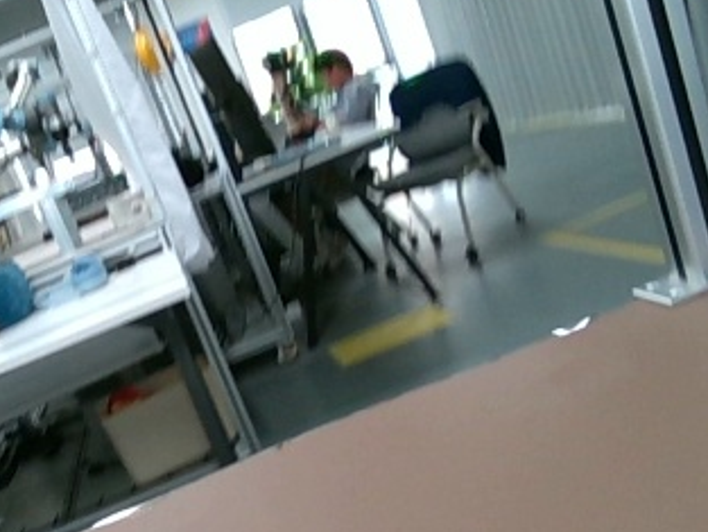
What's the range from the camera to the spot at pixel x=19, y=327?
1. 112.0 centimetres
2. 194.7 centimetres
2.
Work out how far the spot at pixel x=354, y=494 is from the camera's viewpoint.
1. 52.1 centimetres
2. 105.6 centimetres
1.
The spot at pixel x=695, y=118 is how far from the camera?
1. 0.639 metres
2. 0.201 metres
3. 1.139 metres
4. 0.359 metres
1.
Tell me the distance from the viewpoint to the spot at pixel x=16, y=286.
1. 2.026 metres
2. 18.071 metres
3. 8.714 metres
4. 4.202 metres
1.
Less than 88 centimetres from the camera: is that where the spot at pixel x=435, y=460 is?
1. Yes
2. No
1.
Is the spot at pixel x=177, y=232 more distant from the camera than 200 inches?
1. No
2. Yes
1.
